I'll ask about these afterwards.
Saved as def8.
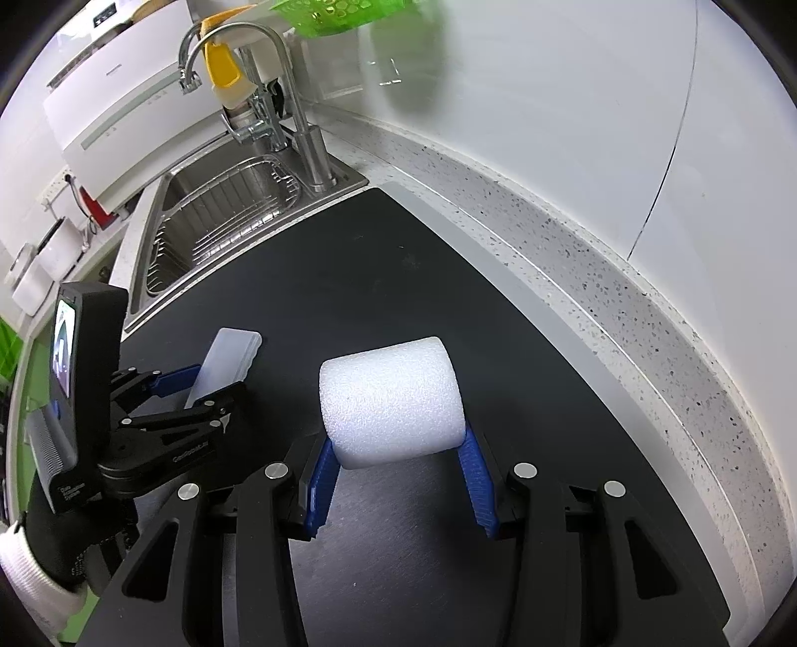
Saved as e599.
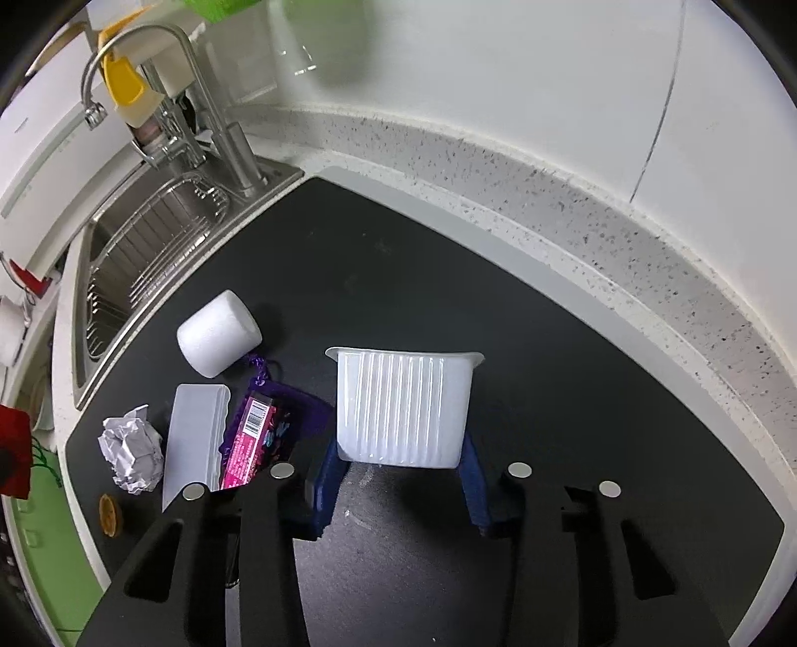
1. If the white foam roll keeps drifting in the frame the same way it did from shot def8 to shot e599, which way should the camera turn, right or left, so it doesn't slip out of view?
Left.
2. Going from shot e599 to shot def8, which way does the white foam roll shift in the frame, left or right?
Right.
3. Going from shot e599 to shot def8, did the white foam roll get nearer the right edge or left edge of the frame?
Right edge.
